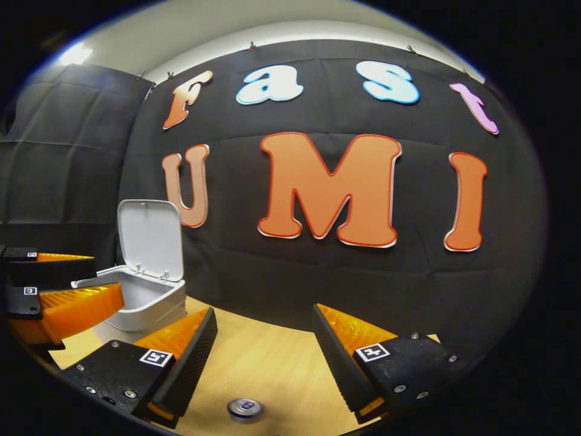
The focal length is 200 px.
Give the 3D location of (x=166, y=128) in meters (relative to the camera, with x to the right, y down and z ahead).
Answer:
(-0.512, -0.456, 0.629)

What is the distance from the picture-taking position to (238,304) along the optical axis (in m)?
0.587

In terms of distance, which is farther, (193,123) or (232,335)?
(193,123)

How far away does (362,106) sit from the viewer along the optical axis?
16.72 inches

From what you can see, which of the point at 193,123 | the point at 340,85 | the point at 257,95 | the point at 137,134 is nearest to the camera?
the point at 340,85

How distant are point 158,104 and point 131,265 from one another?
903mm

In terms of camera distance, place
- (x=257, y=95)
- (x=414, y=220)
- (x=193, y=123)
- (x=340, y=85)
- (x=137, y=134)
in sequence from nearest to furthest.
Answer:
(x=414, y=220) < (x=340, y=85) < (x=257, y=95) < (x=193, y=123) < (x=137, y=134)

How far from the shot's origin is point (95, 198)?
51.2 cm

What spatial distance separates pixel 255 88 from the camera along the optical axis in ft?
1.727

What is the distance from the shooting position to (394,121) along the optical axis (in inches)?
15.62

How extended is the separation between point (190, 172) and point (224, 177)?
5.79 inches

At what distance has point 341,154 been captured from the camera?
0.442 metres

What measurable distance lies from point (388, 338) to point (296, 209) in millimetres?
422

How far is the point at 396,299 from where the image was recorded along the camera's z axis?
435 millimetres

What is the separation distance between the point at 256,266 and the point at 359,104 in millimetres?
606

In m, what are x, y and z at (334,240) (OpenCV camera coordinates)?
(0.110, 0.061, 0.469)

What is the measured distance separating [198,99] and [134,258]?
2.350ft

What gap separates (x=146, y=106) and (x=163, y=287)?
1065 mm

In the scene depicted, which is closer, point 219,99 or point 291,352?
point 291,352

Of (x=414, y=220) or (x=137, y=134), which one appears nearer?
(x=414, y=220)

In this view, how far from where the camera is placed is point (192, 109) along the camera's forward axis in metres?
0.590

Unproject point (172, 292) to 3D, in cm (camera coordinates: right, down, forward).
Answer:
(-21.0, 15.7, 28.2)

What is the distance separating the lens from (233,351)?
40.0 centimetres
